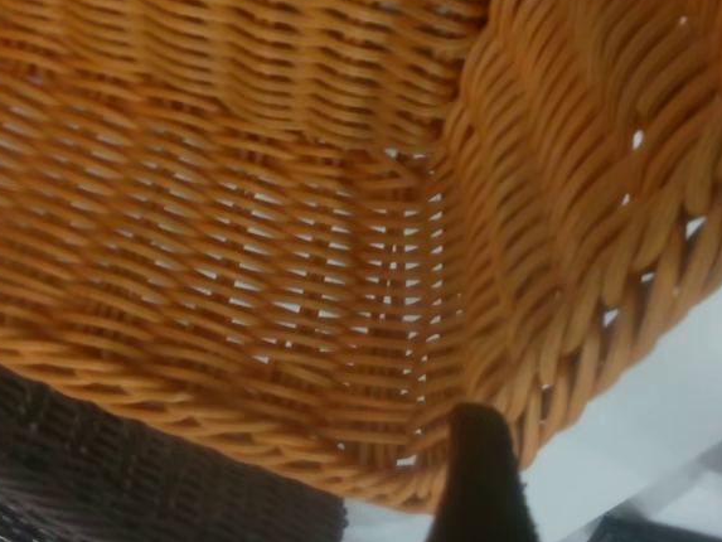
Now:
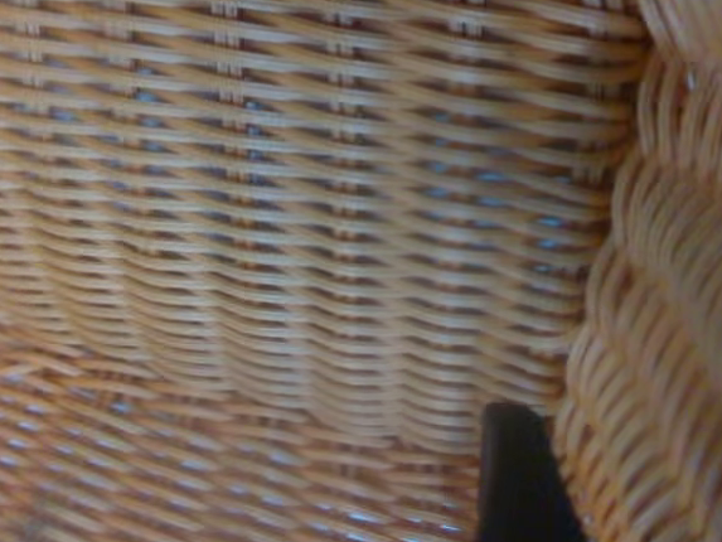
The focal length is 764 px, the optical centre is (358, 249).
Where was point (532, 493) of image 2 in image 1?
on the gripper
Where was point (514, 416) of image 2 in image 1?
on the gripper
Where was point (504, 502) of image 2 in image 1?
on the gripper
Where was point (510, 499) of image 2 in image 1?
on the gripper
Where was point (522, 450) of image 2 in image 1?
on the gripper
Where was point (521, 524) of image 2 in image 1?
on the gripper
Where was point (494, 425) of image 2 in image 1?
on the gripper
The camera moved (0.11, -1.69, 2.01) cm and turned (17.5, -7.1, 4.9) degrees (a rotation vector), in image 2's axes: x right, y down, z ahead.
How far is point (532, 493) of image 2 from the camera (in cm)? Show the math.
In image 1: it moves with the camera, so can't triangulate
Depth by eye: about 9.3 cm
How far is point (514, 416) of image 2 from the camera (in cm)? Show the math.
In image 1: it moves with the camera, so can't triangulate
Depth by eye: about 11.6 cm
